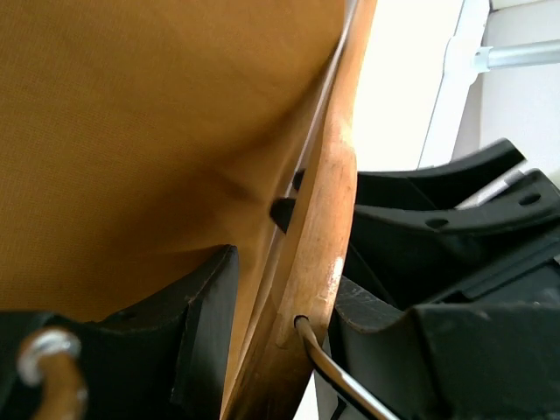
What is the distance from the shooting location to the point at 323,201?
0.102 metres

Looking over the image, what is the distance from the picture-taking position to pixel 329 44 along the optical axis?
15.8 cm

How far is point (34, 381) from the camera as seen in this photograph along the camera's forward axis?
0.035 m

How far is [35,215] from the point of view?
9.6 centimetres

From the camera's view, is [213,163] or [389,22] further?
[389,22]

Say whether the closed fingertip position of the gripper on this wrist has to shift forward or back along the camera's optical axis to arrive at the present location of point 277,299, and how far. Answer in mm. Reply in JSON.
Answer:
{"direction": "back", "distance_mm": 59}

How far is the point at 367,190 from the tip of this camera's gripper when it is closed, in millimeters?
75

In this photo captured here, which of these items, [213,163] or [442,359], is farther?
[213,163]

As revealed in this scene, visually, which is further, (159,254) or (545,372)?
(159,254)

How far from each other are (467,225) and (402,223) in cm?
2.4

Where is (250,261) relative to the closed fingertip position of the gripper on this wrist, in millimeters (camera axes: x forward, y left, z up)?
(18, 10, -6)

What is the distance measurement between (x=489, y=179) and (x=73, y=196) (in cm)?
18.3

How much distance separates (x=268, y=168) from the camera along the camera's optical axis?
0.159 meters

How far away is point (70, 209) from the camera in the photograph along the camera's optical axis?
102 millimetres

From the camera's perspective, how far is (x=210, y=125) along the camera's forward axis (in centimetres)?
12.9

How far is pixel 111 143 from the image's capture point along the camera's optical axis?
0.105 metres

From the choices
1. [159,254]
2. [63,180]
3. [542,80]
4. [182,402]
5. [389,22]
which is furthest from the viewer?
[542,80]

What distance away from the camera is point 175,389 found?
0.223 feet

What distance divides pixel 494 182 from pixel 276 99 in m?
0.119

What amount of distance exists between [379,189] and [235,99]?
9.7cm

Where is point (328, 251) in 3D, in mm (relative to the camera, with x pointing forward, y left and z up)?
(96, -13, -10)

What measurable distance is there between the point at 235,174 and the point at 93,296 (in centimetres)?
7.0

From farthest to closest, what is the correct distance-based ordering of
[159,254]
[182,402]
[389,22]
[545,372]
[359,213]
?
[389,22] → [359,213] → [159,254] → [182,402] → [545,372]

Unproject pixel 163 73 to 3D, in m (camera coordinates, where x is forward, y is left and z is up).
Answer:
(0.109, 0.038, 0.046)

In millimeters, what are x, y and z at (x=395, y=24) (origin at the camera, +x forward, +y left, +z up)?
(295, -98, 166)

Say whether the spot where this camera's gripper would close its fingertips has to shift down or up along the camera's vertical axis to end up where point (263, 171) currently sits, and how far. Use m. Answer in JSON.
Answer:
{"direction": "up", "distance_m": 0.036}

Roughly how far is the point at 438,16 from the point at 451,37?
0.181 ft
